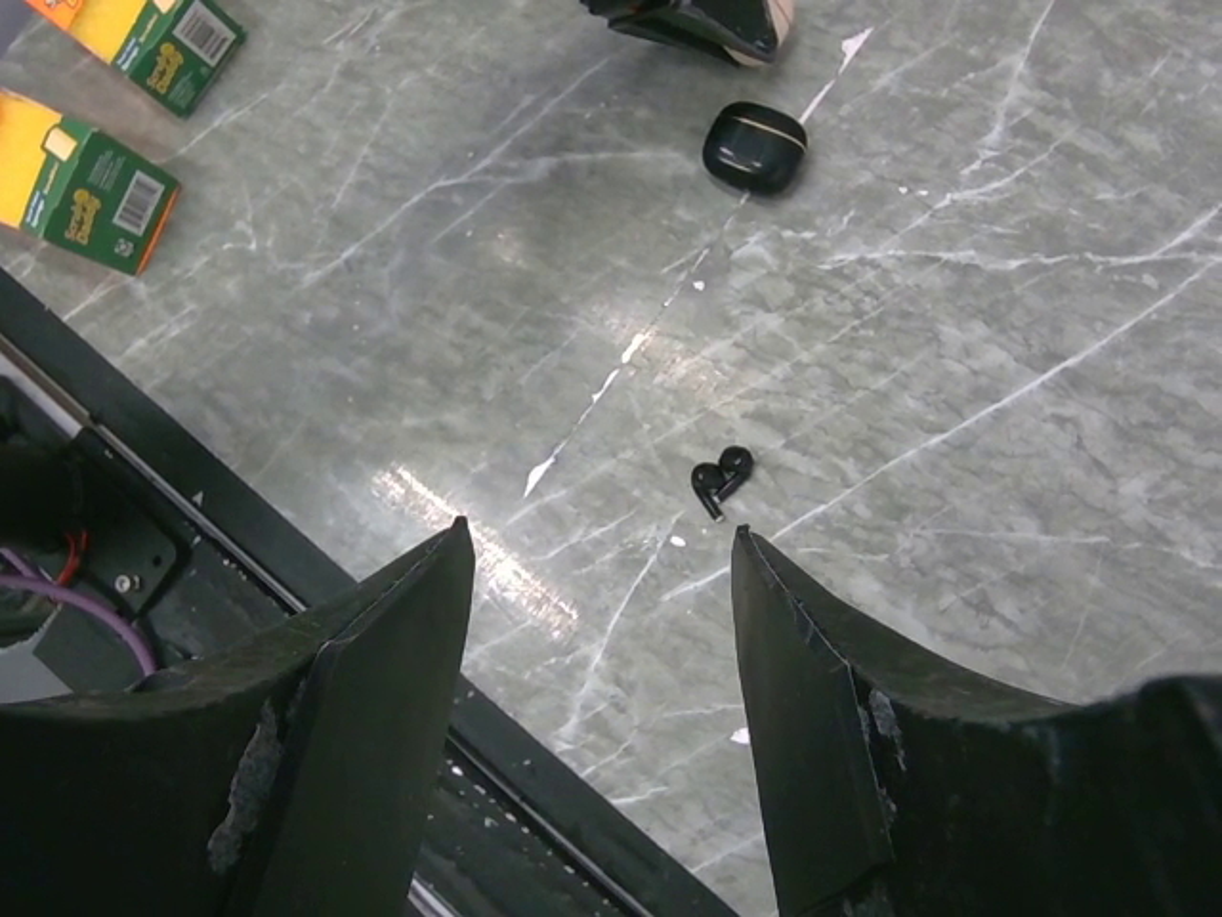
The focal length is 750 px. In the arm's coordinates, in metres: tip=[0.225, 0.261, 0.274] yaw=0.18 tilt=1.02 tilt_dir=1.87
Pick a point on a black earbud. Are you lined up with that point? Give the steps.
Black earbud: at (715, 482)
Going straight down, the gripper lands at: (716, 552)
Error right in the image ≈ 0.002 m
Error up in the image ≈ 0.036 m
Image right, in the arm's axes = (cos(yaw), sin(yaw)) = (cos(0.18), sin(0.18)) = (0.984, 0.179)
Image up, in the arm's axes = (-sin(yaw), cos(yaw)) = (-0.179, 0.984)
Move = error right × image right + error up × image up = 0.002 × (0.984, 0.179) + 0.036 × (-0.179, 0.984) = (-0.004, 0.036) m
Target = tip + move = (0.225, 0.261) + (-0.004, 0.036) = (0.221, 0.297) m
Length of the move = √((-0.004)² + 0.036²) = 0.036 m
Lined up (within 0.02 m)? 0.036 ≥ 0.02, so no
